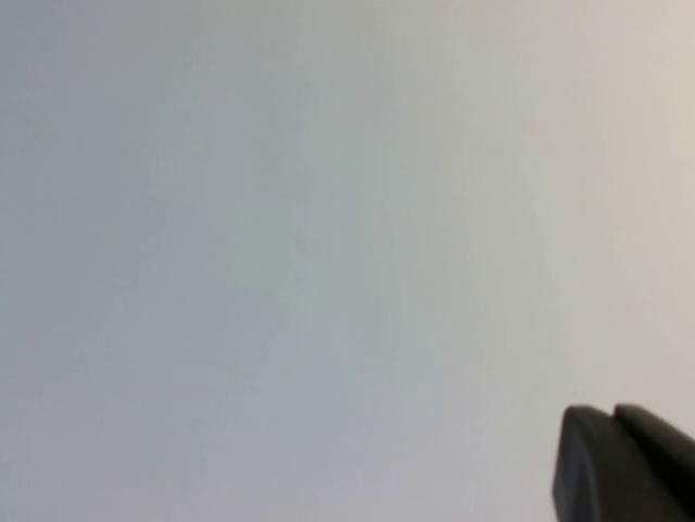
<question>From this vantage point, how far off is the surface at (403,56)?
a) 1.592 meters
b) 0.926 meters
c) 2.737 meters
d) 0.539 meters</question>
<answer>d)</answer>
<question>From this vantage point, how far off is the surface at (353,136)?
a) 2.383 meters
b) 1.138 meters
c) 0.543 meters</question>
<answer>c)</answer>
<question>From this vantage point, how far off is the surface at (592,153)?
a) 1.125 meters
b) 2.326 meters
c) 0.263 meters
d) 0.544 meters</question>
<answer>d)</answer>
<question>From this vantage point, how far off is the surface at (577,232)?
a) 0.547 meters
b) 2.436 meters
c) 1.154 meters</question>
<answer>a)</answer>
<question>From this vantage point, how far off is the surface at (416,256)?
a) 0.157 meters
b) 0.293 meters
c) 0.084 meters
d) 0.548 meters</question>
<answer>d)</answer>
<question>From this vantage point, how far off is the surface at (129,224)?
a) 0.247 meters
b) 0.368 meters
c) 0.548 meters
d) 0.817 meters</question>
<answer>c)</answer>
